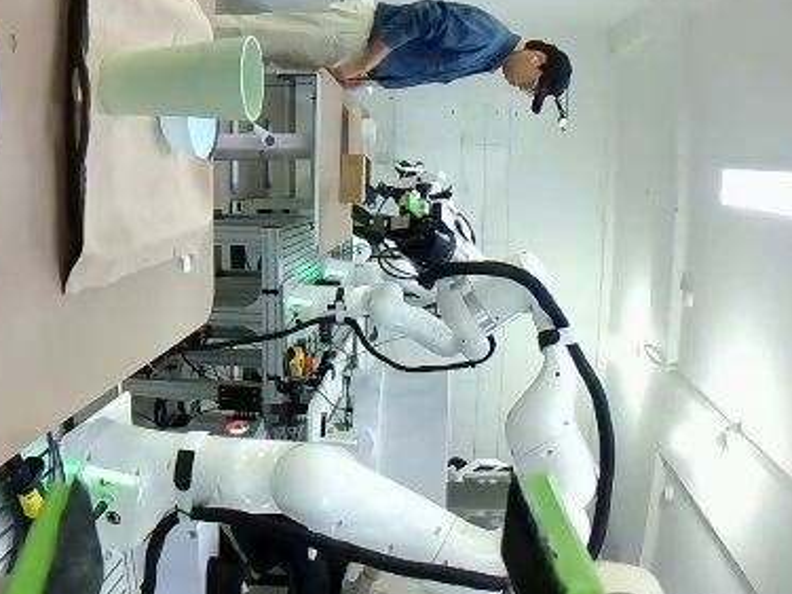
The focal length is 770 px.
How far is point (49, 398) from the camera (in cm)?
68.0
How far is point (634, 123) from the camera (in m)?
4.33
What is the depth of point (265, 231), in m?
2.52
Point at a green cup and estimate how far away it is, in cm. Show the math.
Position in the image: (212, 77)
Edge pixels: (180, 47), (180, 115)
Size in pixels = 115 - 47 = 68 px
Real size: about 6.8 cm
Depth = focal length * real size / size in pixels = 770 * 6.8 / 68 = 77.0 cm
